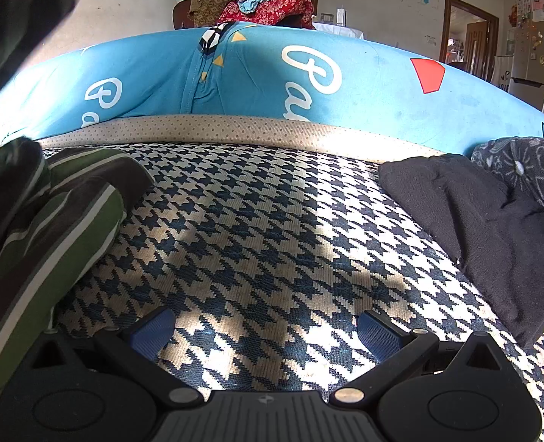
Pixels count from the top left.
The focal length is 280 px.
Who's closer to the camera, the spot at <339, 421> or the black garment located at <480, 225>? the spot at <339, 421>
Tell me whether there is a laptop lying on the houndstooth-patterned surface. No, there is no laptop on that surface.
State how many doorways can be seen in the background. One doorway
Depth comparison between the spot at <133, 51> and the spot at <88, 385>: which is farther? the spot at <133, 51>
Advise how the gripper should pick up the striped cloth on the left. Pinch a raised fold of the fabric between the fingers and lift it slowly so it doesn't snag or drag.
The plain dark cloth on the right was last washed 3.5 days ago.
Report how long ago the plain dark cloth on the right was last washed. 3.5 days ago
